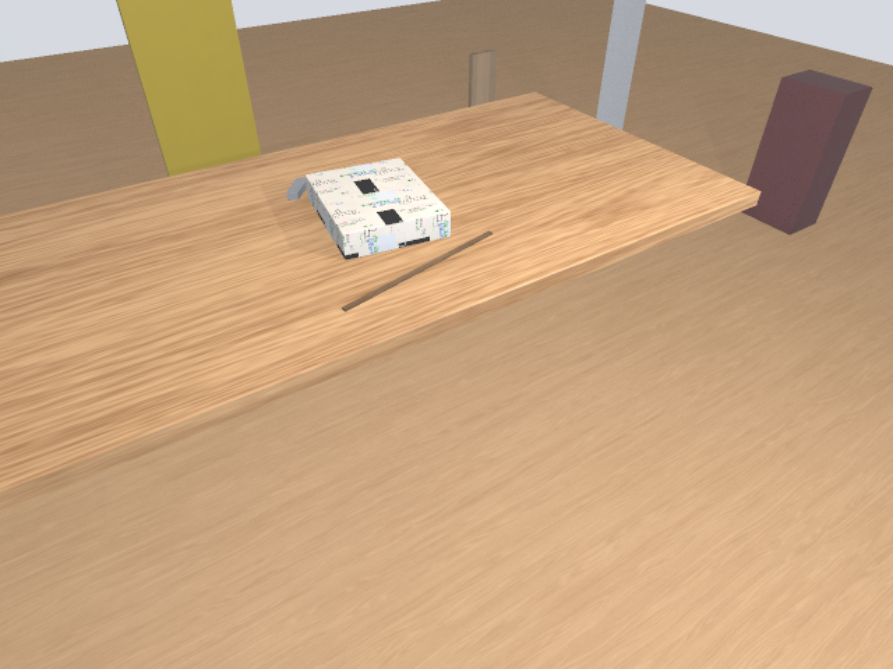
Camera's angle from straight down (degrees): 51 deg
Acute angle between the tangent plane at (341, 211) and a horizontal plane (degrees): 0 deg
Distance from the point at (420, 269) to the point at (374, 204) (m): 0.149 meters
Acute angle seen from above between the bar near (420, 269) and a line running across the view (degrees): 44 deg
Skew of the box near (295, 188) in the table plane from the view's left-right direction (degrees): 83 deg
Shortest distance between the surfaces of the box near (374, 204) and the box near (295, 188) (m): 0.015 meters
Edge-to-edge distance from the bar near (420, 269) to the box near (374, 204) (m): 0.034 meters
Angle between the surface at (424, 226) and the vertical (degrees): 0 deg
